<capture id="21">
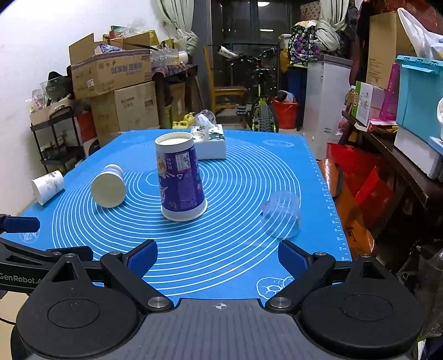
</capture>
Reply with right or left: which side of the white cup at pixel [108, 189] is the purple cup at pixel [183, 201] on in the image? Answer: Right.
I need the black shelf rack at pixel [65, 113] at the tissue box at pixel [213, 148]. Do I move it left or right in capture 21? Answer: Right.
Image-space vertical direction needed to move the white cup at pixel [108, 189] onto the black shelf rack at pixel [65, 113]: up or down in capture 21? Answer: Up.
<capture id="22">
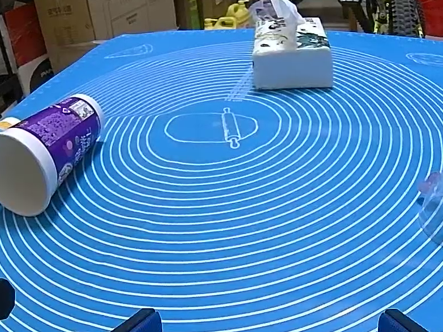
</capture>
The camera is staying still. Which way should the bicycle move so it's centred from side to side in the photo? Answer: Left.
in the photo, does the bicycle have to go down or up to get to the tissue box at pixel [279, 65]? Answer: Down.
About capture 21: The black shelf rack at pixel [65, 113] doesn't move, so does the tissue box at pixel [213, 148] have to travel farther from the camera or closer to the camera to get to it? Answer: Farther.
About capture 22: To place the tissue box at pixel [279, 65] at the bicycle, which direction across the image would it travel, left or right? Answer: Right.
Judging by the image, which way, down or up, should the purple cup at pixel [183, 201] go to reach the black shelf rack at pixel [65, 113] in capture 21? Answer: Up.
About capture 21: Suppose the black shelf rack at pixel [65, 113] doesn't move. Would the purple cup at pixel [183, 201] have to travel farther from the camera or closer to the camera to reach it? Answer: Farther.
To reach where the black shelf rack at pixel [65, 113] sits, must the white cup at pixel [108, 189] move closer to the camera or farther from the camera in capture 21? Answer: Farther.
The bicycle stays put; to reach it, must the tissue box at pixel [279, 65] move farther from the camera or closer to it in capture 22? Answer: Farther.
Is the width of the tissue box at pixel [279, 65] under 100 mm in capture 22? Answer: Yes.
